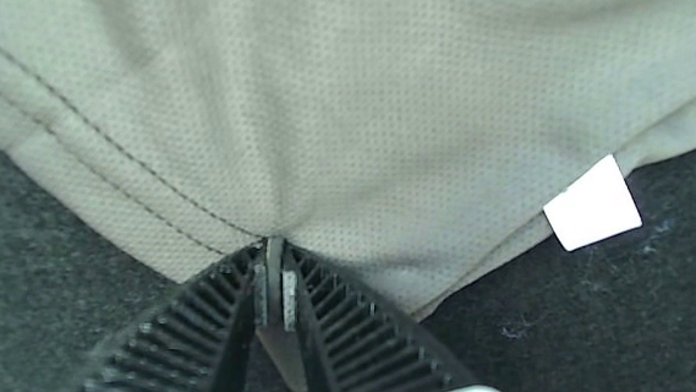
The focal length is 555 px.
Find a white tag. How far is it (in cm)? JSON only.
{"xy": [595, 205], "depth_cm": 12.3}
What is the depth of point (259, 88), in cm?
11.5
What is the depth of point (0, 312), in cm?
14.7
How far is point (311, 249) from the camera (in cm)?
12.3
